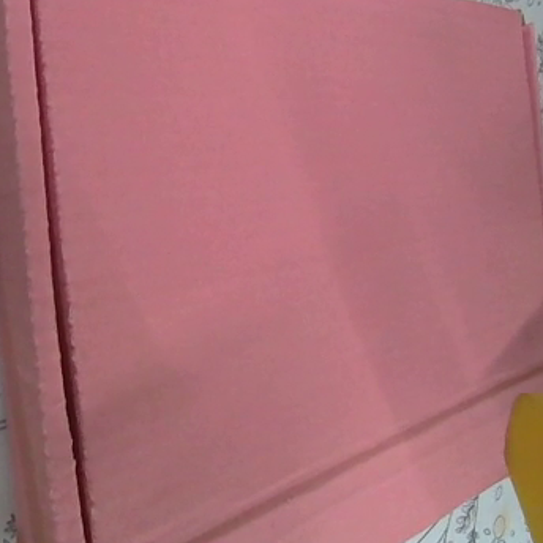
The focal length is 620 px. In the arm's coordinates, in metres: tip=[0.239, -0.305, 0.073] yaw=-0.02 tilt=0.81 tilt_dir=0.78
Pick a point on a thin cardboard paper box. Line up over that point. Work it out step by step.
Thin cardboard paper box: pixel (265, 171)
Where the gripper would land: (102, 398)
Error right in the picture ≈ 0.044 m
Error up in the picture ≈ 0.047 m
Picture right, in the arm's axes = (cos(yaw), sin(yaw)) = (cos(-0.02), sin(-0.02)) = (1.000, -0.020)
Picture up, in the arm's axes = (-sin(yaw), cos(yaw)) = (0.020, 1.000)
Move = error right * picture right + error up * picture up = 0.044 * (1.000, -0.020) + 0.047 * (0.020, 1.000) = (0.045, 0.046) m
New position = tip + move = (0.239, -0.305) + (0.045, 0.046) = (0.284, -0.259) m
Length of the move = sqrt(0.045^2 + 0.046^2) = 0.064 m
Lined up before moving (within 0.02 m)? 0.064 >= 0.02, so no
